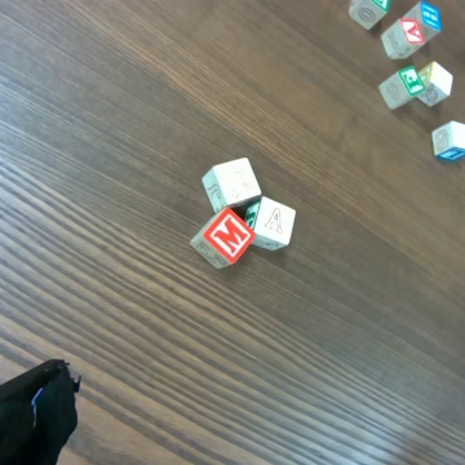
Question: If the gripper moves 30 cm in the direction it points, is it still short of the animal cube located at <231, 186>, or not? Yes or no?
Answer: No.

Question: Estimate the left/right move needed to align the gripper with the animal cube located at <231, 186>. Use centimeters.
Answer: Left by 3.4 cm.

